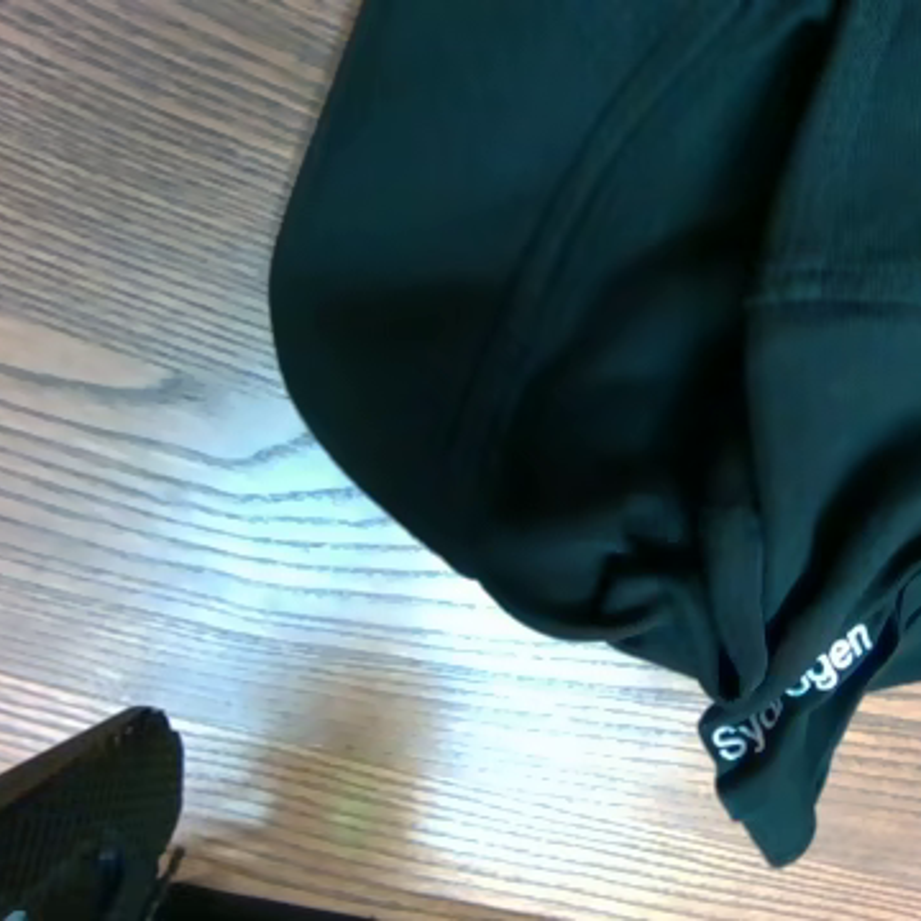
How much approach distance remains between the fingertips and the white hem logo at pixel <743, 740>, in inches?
3 inches.
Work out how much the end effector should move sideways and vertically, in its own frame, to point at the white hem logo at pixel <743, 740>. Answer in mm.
The in-plane displacement from the gripper axis to the white hem logo at pixel <743, 740> amounts to 43 millimeters to the right and 85 millimeters down.
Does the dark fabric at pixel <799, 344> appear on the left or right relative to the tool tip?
Right, that's it.
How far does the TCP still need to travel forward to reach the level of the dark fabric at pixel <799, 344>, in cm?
Close to 11 centimeters.
